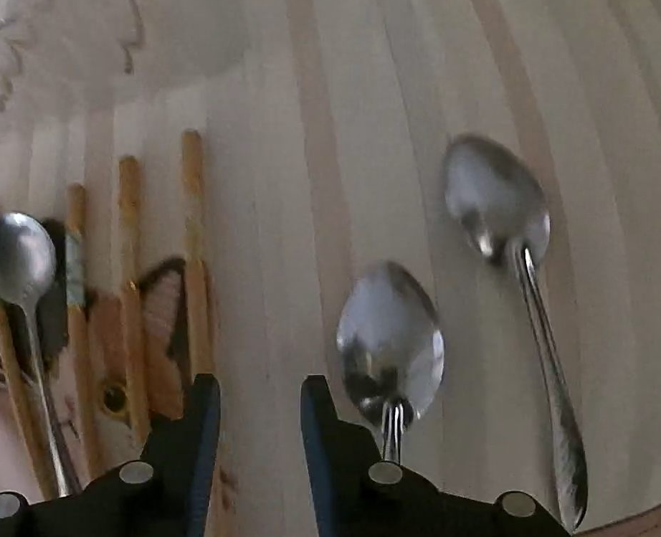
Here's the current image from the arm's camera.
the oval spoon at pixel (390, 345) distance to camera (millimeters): 146
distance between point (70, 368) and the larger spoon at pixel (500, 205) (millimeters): 175
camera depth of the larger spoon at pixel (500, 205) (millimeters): 146
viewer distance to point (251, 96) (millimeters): 164
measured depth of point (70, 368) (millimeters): 154
